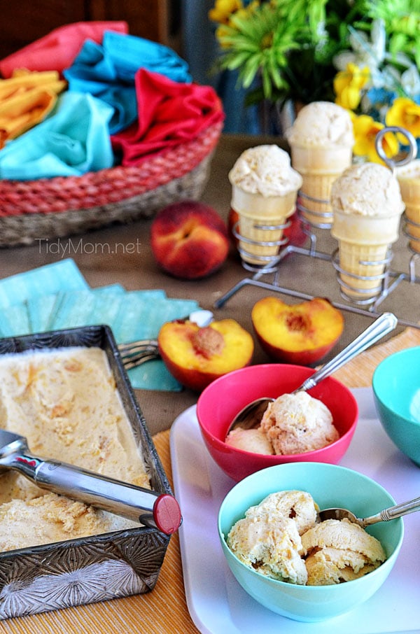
60 millimetres of clearance, enough for the blue folded napkin located at column 121, row 71?
A: Yes
B: No

B

If you measured the pink bowl located at column 272, row 387 with a tape, what would you get along its longest side?
A: 114 millimetres
B: 233 millimetres
C: 56 millimetres
D: 475 millimetres

A

I'm trying to tell which is farther from the camera, the scoop of ice cream in cone located at column 365, row 226 or the red cloth napkin located at column 166, row 115.
A: the scoop of ice cream in cone
B: the red cloth napkin

B

